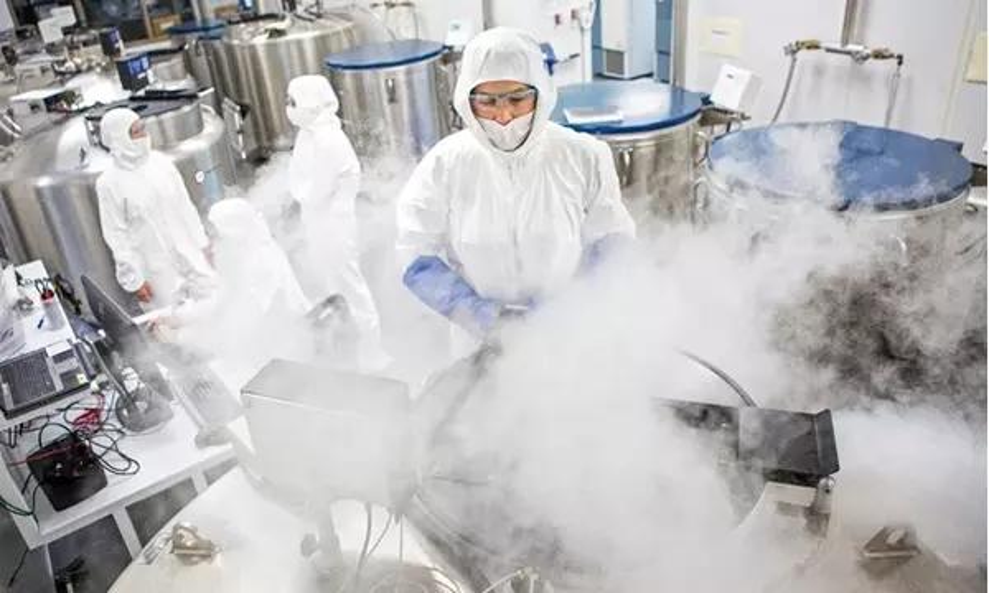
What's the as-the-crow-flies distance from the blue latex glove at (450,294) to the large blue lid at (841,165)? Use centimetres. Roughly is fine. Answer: 127 cm
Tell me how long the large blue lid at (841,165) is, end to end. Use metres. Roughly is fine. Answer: 0.79 m
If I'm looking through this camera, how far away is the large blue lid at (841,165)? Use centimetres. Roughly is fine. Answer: 287 cm
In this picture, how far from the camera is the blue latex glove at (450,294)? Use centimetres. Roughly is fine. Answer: 265 cm
